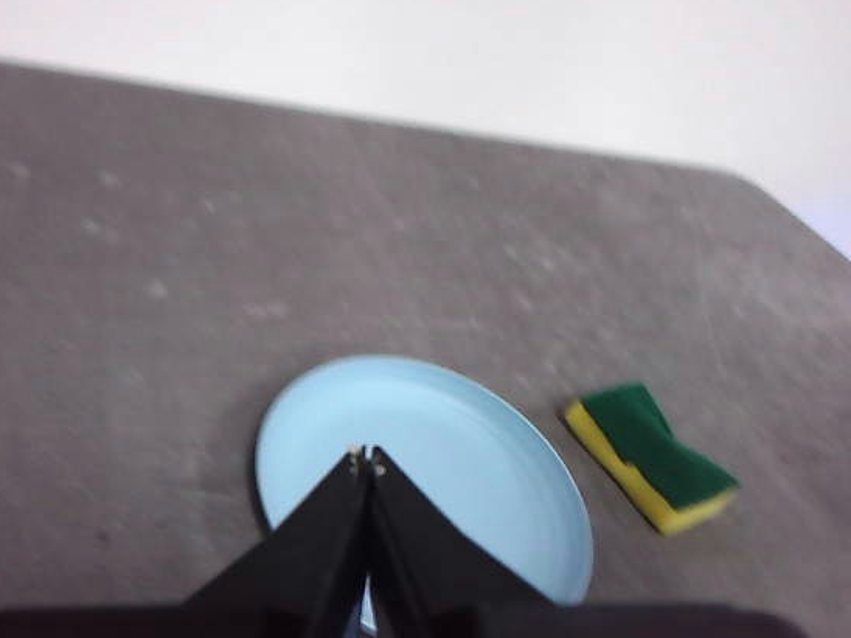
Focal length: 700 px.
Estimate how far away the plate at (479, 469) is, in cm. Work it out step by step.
True span ≈ 20.2 cm
Edge pixels: (261, 423), (586, 506)
Apparent span = √((586 - 261)² + (506 - 423)²) = 335 px
Depth = focal length · true span / apparent span = 700 · 20.2 / 335 = 42.2 cm
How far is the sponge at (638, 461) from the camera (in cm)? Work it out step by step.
True span ≈ 5.0 cm
Edge pixels: (618, 483), (670, 430)
Apparent span = √((670 - 618)² + (483 - 430)²) = 74 px
Depth = focal length · true span / apparent span = 700 · 5.0 / 74 = 47.3 cm
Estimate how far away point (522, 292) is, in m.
0.635
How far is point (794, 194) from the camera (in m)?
1.125
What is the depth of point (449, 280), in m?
0.614
